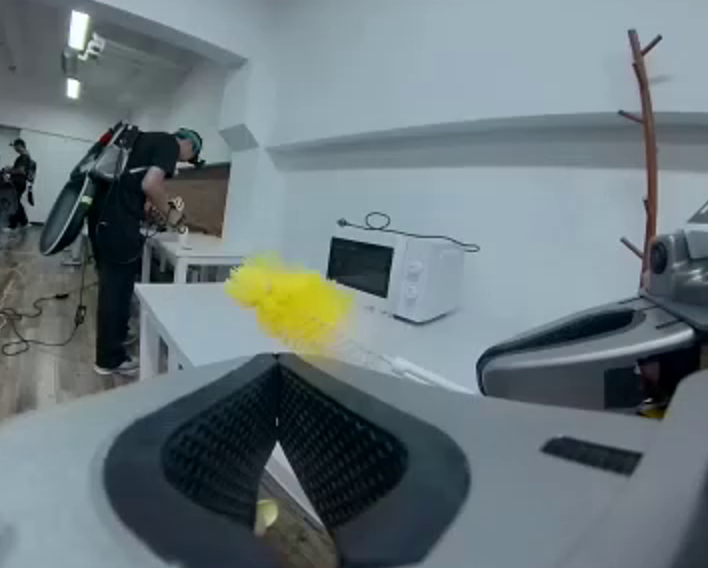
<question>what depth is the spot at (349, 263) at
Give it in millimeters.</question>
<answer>Its depth is about 1062 mm.</answer>
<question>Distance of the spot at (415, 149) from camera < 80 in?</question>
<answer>yep</answer>
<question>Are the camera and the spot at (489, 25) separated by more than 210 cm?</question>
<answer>nope</answer>
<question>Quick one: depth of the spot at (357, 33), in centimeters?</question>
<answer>Depth: 131.2 cm.</answer>
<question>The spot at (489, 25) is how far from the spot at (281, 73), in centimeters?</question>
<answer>roughly 137.6 cm</answer>
